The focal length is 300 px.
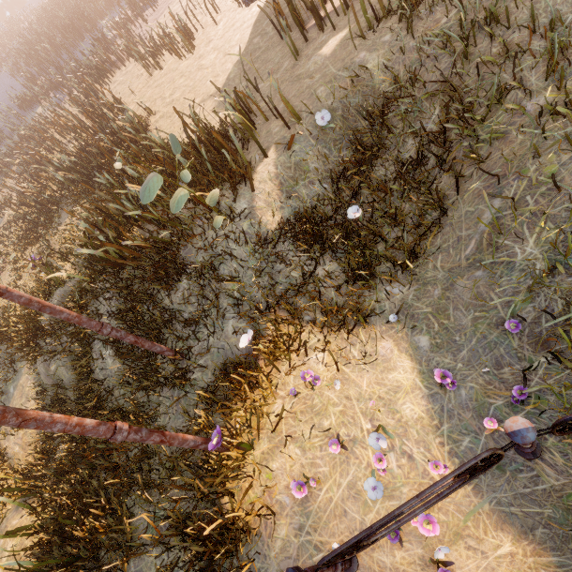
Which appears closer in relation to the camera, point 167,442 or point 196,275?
point 167,442

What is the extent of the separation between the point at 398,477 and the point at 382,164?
13.7ft

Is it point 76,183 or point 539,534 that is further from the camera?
point 76,183

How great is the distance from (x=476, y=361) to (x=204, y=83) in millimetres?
12408

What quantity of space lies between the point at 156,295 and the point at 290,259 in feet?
10.6

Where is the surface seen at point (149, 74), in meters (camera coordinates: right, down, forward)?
(-6.40, -9.90, 14.08)

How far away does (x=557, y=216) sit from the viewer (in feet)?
9.15

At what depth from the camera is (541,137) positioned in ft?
10.3

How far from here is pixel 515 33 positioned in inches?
145

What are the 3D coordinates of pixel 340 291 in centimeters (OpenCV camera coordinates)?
(86, 8, 477)

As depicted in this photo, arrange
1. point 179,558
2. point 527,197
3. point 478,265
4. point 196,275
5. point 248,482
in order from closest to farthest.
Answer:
point 527,197
point 478,265
point 248,482
point 179,558
point 196,275

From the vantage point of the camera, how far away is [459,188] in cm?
387

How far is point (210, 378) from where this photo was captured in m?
5.20

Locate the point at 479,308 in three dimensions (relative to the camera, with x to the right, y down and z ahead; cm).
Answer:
(209, 24, 328)

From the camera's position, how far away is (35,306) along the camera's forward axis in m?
4.09

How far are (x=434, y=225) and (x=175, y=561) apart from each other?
5709 mm

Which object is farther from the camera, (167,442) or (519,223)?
(167,442)

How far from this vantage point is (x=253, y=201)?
5610mm

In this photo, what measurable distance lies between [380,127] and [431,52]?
3.79 ft

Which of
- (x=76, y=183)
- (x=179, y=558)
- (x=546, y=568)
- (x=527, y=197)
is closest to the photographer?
(x=546, y=568)

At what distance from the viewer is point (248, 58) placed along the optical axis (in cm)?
993

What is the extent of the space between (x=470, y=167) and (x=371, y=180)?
55.0 inches

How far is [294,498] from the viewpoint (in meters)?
3.39
